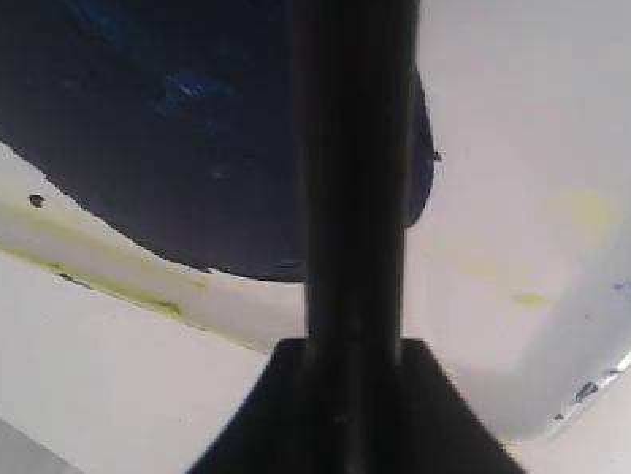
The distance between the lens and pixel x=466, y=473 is 0.08 m.
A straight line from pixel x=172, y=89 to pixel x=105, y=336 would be 0.20 m long.
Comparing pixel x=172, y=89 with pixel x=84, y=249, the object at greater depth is pixel x=84, y=249.
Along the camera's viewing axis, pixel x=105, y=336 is 0.35 m out.
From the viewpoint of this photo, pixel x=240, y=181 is 0.19 m away.
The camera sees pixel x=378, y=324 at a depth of 0.10 m.
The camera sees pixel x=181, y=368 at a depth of 0.34 m.
